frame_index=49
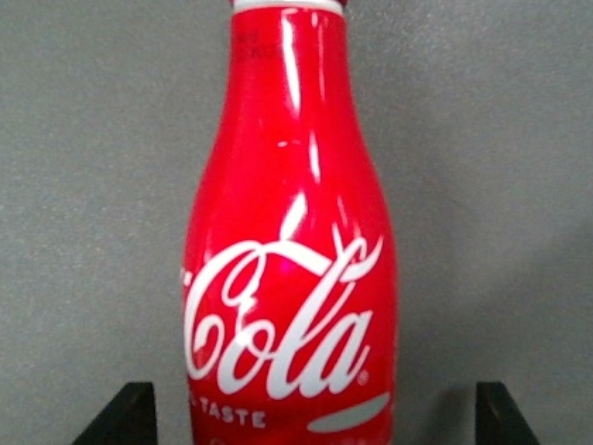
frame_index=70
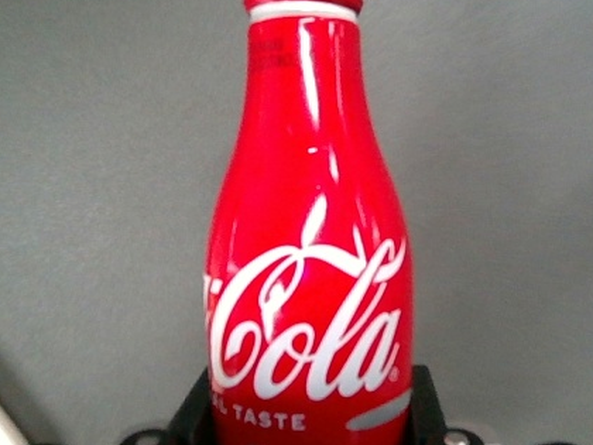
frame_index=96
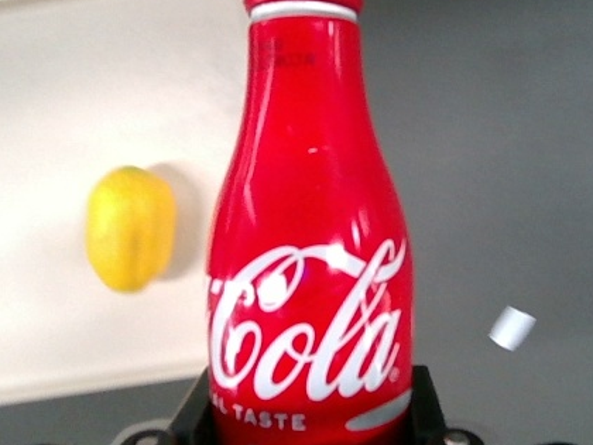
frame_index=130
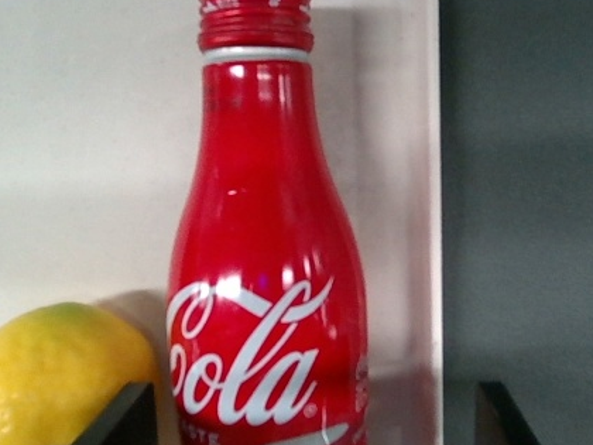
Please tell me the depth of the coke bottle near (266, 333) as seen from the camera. I'd say 0.125 m.
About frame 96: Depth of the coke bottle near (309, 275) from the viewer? Estimated at 0.111 m.
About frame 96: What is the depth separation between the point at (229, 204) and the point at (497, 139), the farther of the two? It's 0.229 m deeper.
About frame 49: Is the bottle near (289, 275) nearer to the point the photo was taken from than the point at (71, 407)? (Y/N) Y
